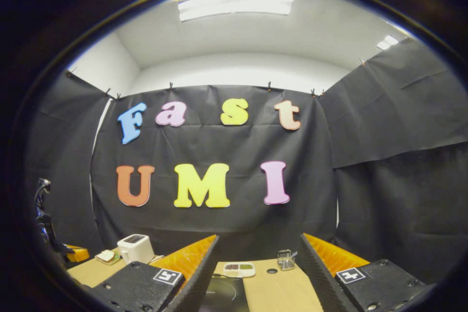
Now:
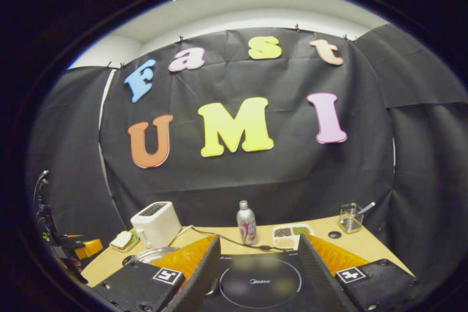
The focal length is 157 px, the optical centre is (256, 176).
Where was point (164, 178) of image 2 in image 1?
[143, 217]
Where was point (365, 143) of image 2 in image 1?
[308, 202]
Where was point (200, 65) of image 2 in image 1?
[180, 124]
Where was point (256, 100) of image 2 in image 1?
[220, 166]
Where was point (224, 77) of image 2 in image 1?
[197, 140]
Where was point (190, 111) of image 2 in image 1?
[168, 166]
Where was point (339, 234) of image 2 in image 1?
[275, 271]
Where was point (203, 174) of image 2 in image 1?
[174, 219]
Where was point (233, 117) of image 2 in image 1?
[201, 178]
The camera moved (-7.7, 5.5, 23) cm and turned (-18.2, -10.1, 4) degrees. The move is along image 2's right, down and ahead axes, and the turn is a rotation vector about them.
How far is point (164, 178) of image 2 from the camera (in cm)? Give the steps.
Same point in image 1: (143, 217)
Lens distortion: too large to triangulate
Estimated depth ≈ 72.1 cm
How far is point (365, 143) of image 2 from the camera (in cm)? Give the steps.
Same point in image 1: (308, 202)
Lens distortion: too large to triangulate
Estimated depth ≈ 68.4 cm
